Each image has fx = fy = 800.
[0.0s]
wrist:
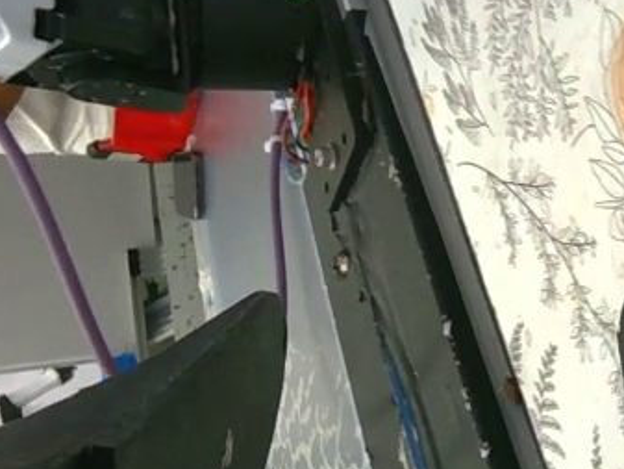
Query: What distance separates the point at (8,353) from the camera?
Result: It's about 239.8 cm away.
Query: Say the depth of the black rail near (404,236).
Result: About 34.1 cm from the camera.
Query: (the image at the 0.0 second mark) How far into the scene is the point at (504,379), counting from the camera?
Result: Approximately 27.5 cm.
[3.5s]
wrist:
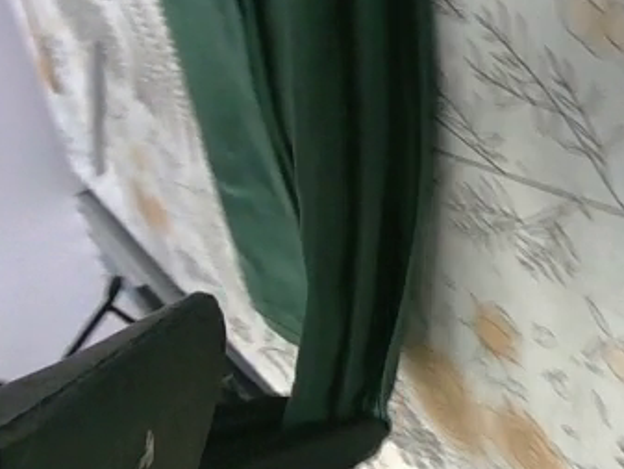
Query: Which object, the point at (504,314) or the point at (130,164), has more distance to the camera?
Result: The point at (130,164), it's more distant.
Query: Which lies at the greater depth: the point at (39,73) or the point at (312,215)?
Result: The farther one is the point at (39,73).
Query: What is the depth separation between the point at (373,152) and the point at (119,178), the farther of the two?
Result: About 42.2 cm further away.
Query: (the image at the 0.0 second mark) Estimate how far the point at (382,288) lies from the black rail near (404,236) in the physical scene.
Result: 3.8 cm or so.
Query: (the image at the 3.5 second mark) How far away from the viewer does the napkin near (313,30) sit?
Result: I'd say 18.6 cm.
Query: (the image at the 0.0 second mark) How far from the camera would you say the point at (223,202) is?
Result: Depth: 78.3 cm.
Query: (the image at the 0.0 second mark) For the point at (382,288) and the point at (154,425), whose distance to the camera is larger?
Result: The point at (382,288) is farther.
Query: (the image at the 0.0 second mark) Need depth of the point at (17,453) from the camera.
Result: It's roughly 8.0 cm from the lens.
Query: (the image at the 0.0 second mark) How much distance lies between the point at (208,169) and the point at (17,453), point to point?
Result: ~78.2 cm
